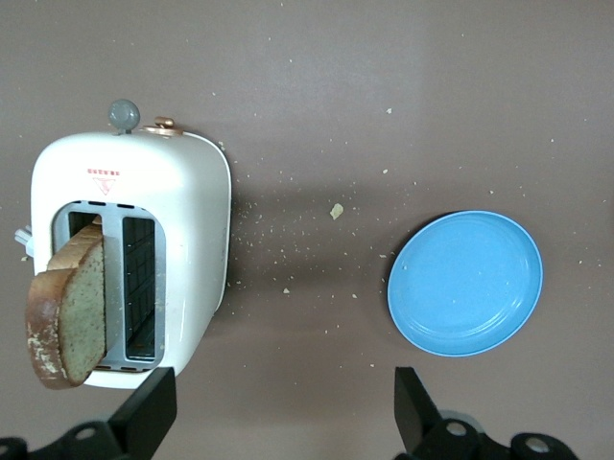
**Question:** The spot occupied by the toaster @ [154, 182] is where the bread slice @ [64, 311] needs to end up; what move in the camera's left/right, up/down and forward/back directions gets it there? Measure in cm. Roughly is fine. Count right and down and forward as positive.
**Answer:** (5, -9, 3)

**Question:** To get to the bread slice, must the blue plate @ [467, 277] move right or left in the picture?
**Answer:** left

**Question:** to bring the blue plate @ [467, 277] to the bread slice, closer to camera or farther from camera?
**Answer:** closer

**Question:** If the robot picked up the blue plate @ [467, 277] and carried it over to the toaster, would it move up or down in the image?
**Answer:** up

